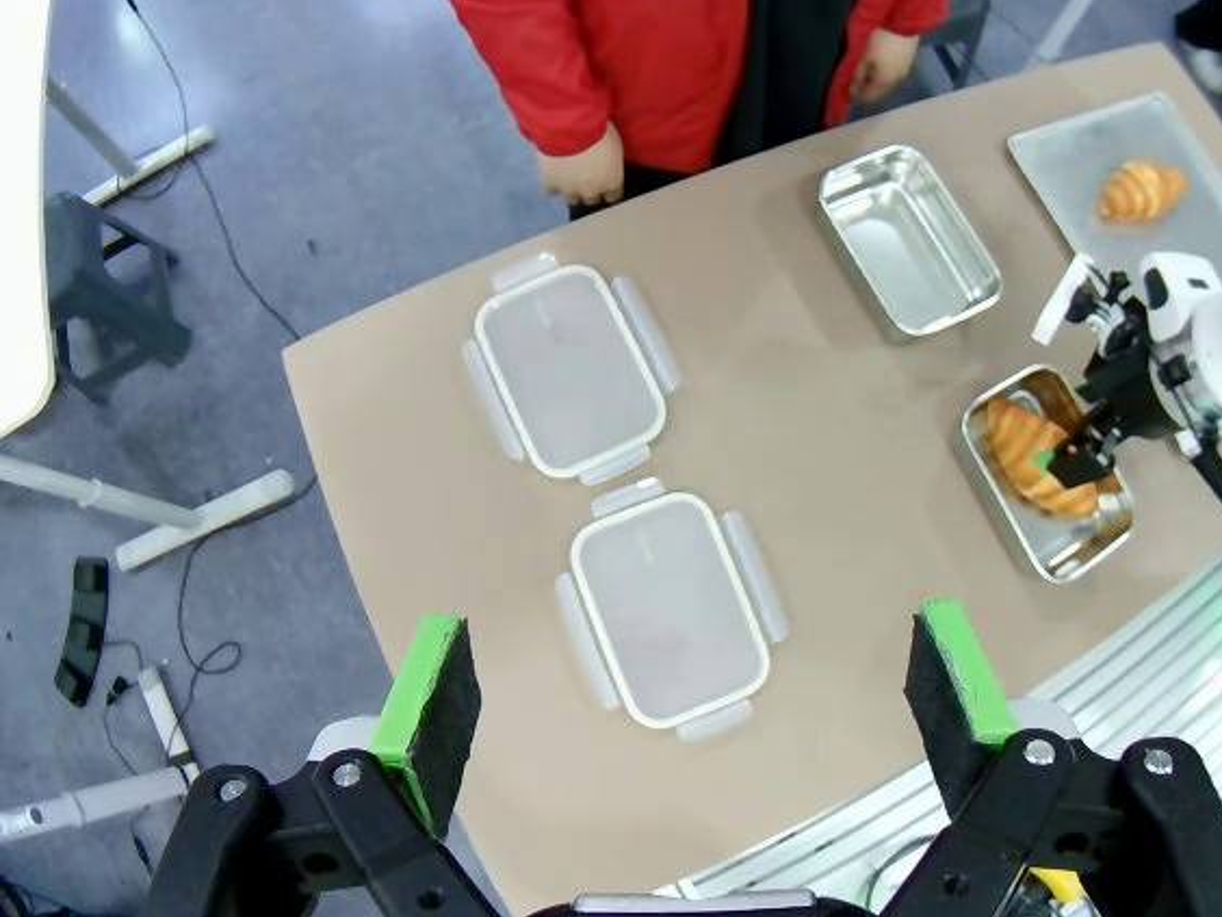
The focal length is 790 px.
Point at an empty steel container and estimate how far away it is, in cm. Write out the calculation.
Pixel: (913, 237)
Endpoints: (856, 159), (958, 322)
Size in pixels = √((958 − 856)² + (322 − 159)²) = 192 px
Real size ≈ 19.1 cm
Distance from the camera = focal length × real size / size in pixels = 790 × 19.1 / 192 = 78.6 cm
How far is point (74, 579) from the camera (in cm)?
143.2
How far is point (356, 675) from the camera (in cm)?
148.1
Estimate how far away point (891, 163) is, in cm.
75.8
